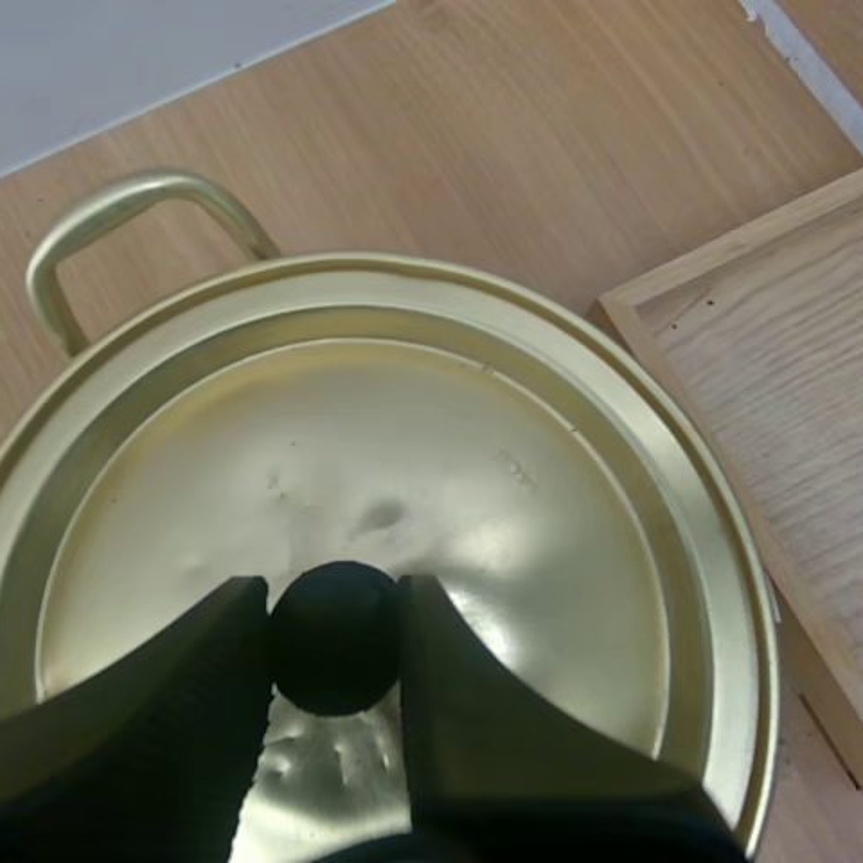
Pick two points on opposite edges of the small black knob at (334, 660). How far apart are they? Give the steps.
Physical size ≈ 2.6 cm
Edges: (334, 563), (334, 716)
Apparent size = 716 − 563 = 153 px
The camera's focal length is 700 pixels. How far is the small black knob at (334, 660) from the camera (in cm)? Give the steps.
Distance = focal length × physical size / apparent size = 700 × 2.6 / 153 = 11.9 cm
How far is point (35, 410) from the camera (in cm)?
15.2
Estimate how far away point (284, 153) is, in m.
0.25
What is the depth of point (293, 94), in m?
0.26
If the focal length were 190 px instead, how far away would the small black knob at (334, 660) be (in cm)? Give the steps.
Distance = focal length × physical size / apparent size = 190 × 2.6 / 153 = 3.2 cm
